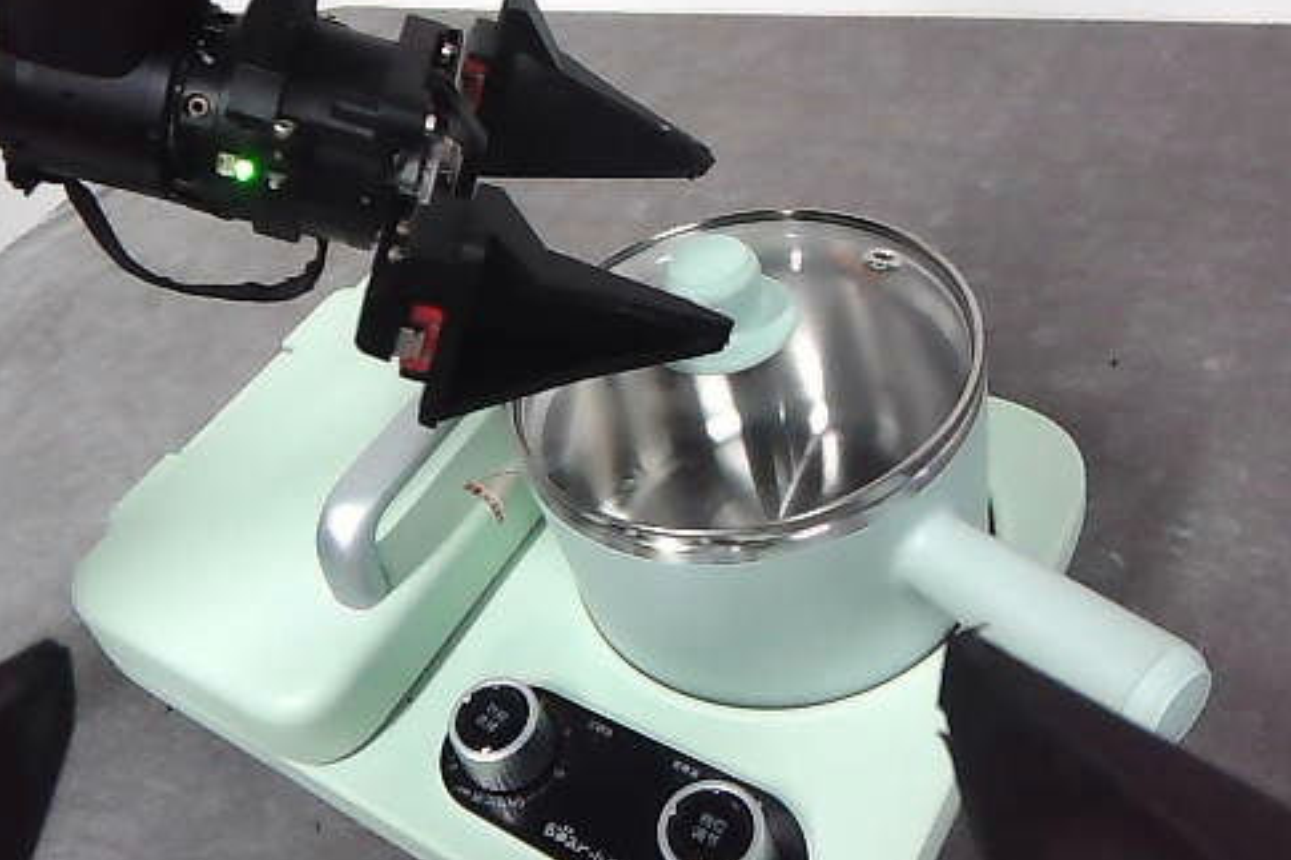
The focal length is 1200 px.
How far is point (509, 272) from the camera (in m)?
0.324
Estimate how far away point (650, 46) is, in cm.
88.5
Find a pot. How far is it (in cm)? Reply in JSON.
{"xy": [712, 563], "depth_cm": 35.6}
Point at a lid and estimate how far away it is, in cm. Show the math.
Location: (877, 310)
Edge pixels: (523, 446), (977, 320)
Apparent size = sqrt((977 - 523)^2 + (446 - 320)^2) = 471 px
Real size: about 15.1 cm
Depth = focal length * real size / apparent size = 1200 * 15.1 / 471 = 38.5 cm
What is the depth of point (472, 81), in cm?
36.4
